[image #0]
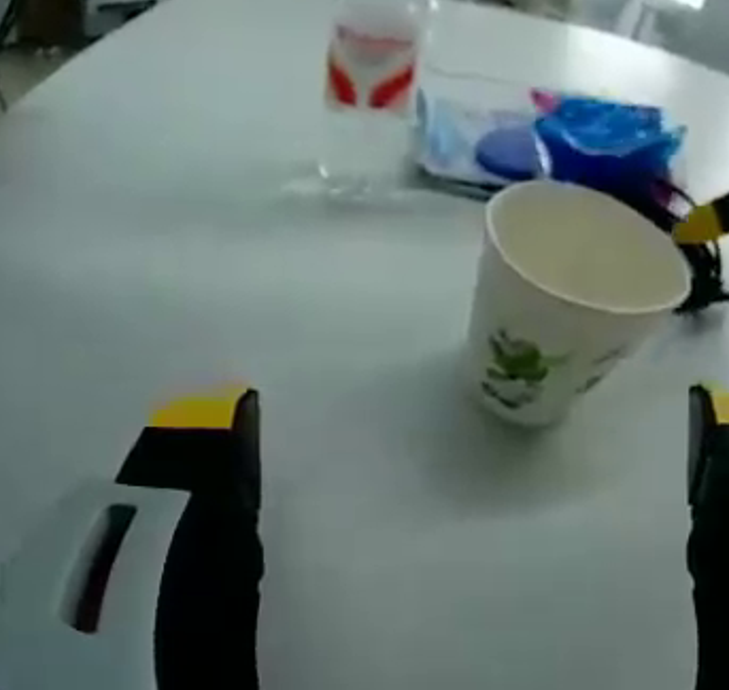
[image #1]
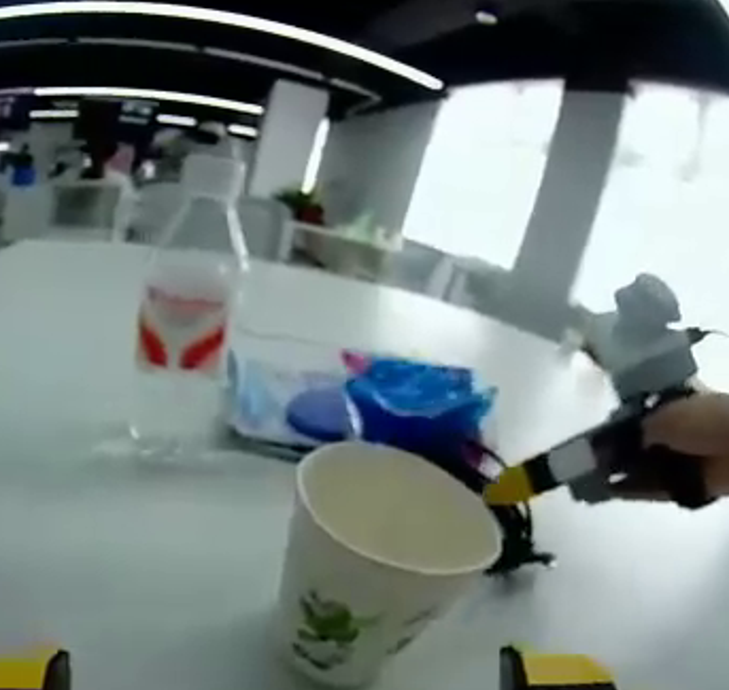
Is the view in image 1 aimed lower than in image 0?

no

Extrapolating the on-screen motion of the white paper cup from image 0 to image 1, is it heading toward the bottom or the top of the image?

the bottom

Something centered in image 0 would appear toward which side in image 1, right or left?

left

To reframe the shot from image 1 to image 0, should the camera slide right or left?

left

